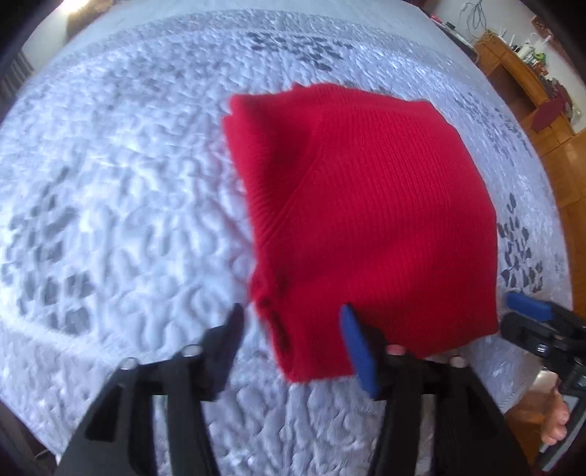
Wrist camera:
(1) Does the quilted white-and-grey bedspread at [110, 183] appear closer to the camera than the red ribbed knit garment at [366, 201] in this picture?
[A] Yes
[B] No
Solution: [B] No
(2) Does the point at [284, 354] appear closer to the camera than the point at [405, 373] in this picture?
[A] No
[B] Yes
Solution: [A] No
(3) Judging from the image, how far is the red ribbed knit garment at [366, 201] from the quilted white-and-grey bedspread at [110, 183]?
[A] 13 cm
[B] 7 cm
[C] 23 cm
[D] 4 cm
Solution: [C] 23 cm
